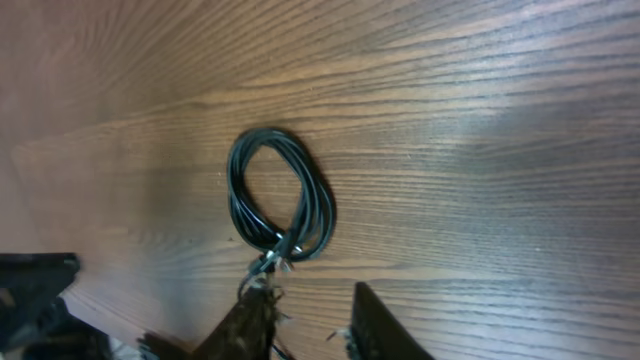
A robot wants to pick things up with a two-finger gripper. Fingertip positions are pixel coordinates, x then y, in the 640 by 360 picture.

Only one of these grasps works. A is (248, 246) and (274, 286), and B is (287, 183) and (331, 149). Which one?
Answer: B

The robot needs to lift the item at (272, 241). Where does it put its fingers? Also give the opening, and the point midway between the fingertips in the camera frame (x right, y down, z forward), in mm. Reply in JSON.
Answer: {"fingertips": [[283, 219], [307, 270]], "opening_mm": 52, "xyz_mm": [-20, 62, 302]}

